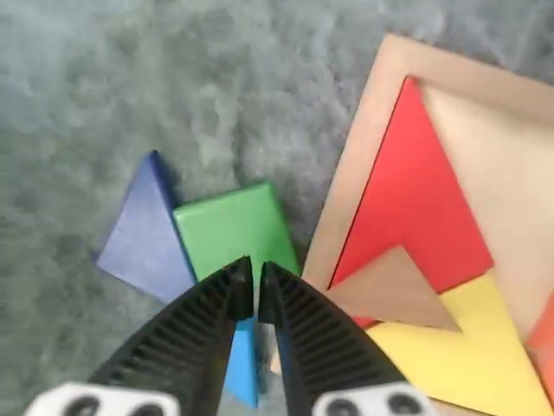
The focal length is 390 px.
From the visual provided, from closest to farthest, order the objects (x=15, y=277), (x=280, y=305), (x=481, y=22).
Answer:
(x=280, y=305), (x=481, y=22), (x=15, y=277)

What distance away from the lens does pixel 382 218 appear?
13.1 cm

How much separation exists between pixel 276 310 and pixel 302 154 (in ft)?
0.185

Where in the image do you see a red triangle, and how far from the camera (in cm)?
(415, 209), 13.0 cm

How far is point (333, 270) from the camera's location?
137mm

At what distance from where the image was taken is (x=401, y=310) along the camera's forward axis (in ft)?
0.404

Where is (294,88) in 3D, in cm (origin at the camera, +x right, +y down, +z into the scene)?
(0.8, -3.9, 13.4)

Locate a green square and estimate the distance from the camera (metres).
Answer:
(229, 229), 0.135 metres

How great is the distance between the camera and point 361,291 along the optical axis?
0.130 metres

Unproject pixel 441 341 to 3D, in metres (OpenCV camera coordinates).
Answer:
(0.059, 0.048, 0.138)

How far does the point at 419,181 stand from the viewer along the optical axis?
5.05 inches

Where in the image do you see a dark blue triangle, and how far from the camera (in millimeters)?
[143,235], 139 millimeters

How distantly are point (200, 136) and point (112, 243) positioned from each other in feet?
0.165

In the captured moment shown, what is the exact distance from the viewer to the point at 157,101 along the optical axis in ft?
0.455

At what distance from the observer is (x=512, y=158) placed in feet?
0.434

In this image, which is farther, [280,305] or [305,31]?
[305,31]

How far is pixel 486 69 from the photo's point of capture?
12.2 centimetres

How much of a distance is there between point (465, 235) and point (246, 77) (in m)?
0.090

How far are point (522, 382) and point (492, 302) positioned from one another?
33mm

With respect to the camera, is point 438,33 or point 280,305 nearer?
point 280,305
